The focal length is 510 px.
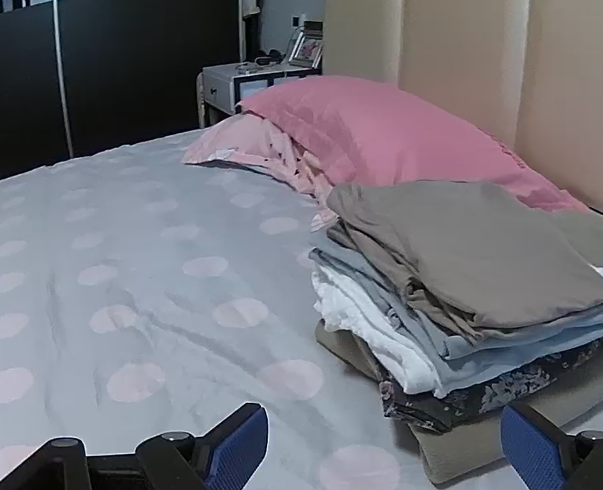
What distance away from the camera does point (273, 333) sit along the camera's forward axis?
670mm

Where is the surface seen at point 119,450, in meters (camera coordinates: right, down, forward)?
(-0.207, 0.216, 0.502)

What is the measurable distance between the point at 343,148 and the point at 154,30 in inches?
67.53

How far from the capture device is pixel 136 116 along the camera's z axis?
232.6 centimetres

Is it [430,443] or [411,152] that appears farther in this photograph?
[411,152]

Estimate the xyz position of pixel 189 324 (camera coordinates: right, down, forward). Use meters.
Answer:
(-0.161, 0.108, 0.703)

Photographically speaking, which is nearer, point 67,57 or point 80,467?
point 80,467

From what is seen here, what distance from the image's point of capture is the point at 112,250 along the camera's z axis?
92.8 cm

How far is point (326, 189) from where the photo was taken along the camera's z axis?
0.978 meters

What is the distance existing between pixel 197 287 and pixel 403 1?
1.030 meters

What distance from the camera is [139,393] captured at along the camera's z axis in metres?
0.582

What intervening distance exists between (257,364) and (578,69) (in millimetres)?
815

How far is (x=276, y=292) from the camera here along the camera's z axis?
0.761 m

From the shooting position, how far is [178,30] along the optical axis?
2.253 meters

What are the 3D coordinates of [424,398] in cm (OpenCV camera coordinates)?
(10.7, 13.5, 42.7)

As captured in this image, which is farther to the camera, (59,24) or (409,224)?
(59,24)

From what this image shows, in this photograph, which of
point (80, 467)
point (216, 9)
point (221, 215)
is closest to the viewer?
point (80, 467)

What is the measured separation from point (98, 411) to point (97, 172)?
98.2cm

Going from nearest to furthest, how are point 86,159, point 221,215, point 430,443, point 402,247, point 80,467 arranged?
point 80,467, point 430,443, point 402,247, point 221,215, point 86,159

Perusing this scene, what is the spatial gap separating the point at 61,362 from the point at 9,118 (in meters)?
1.917

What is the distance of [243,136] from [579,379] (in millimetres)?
977

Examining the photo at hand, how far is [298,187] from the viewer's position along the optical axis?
108.1 cm

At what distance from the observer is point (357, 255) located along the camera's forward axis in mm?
533
